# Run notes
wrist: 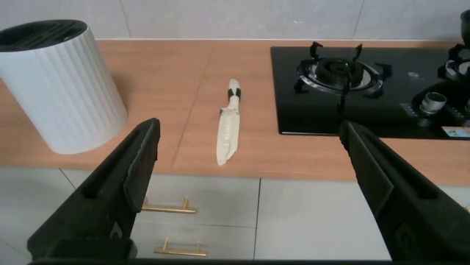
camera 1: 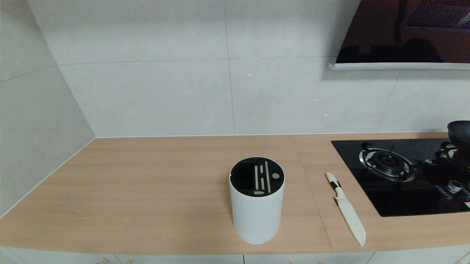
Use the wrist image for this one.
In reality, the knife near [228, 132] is 43 millimetres wide.
